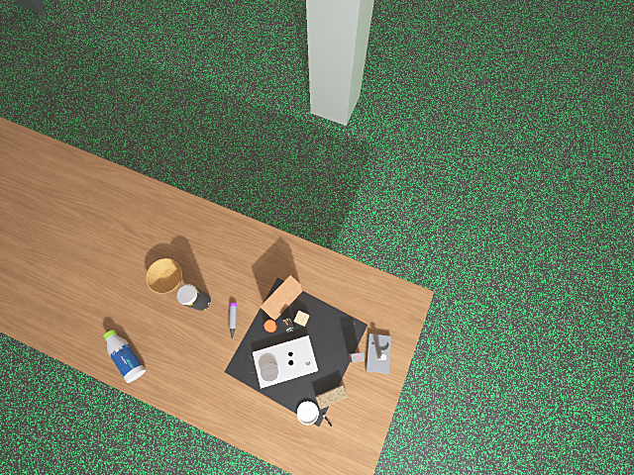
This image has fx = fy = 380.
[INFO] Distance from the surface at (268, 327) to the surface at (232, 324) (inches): 4.1 in
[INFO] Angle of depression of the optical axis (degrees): 73°
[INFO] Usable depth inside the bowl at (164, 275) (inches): 1.6 in
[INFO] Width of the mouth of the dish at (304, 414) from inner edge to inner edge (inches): 2.0 in
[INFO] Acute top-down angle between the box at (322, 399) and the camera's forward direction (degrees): 69°
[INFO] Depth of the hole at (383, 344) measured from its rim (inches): 0.4 in
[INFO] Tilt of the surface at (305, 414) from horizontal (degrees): 1°
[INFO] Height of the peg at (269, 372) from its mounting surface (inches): 0.9 in
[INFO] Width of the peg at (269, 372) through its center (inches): 1.9 in
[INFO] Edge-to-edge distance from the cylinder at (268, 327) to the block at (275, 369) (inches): 1.5 in
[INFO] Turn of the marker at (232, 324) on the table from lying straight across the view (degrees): 88°
